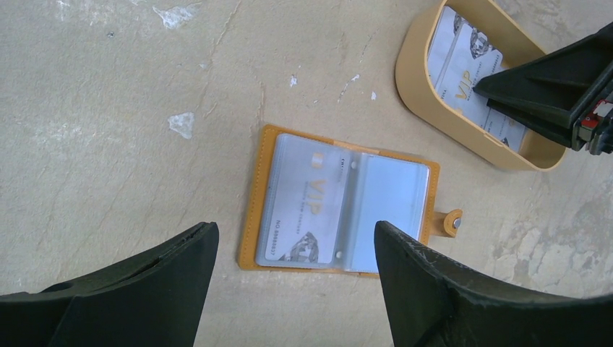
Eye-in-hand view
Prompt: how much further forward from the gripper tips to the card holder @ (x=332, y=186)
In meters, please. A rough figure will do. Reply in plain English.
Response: The forward offset of the card holder @ (x=332, y=186) from the gripper's fingertips along the approach axis is 0.07 meters.

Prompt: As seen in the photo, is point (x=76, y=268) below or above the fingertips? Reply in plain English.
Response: Point (x=76, y=268) appears below the fingertips in the photo.

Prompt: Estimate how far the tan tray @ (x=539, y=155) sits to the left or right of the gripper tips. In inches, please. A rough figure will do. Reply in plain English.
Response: The left/right displacement of the tan tray @ (x=539, y=155) relative to the tool tip is 9 inches to the right.

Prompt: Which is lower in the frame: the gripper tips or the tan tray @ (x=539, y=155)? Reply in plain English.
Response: The gripper tips are lower in the frame.

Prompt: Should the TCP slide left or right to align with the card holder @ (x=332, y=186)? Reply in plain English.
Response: To grasp the card holder @ (x=332, y=186), the jaws have to slide right.

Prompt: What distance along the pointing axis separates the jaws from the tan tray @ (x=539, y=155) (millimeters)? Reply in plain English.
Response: Measured along the approach axis, the fingertips are short of the tan tray @ (x=539, y=155) by 141 millimeters.

